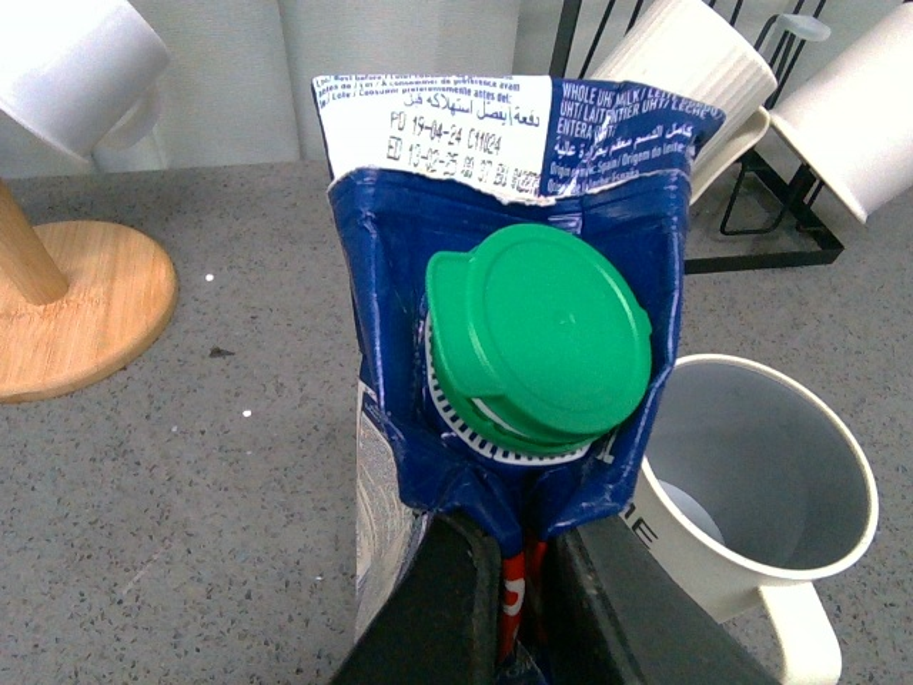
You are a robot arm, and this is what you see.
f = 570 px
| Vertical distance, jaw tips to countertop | 162 millimetres |
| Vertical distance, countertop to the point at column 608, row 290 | 198 millimetres |
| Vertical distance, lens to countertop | 250 millimetres |
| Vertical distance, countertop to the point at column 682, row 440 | 51 millimetres |
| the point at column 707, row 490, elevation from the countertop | 28 millimetres |
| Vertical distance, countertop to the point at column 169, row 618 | 0 millimetres |
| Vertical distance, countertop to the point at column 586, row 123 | 208 millimetres |
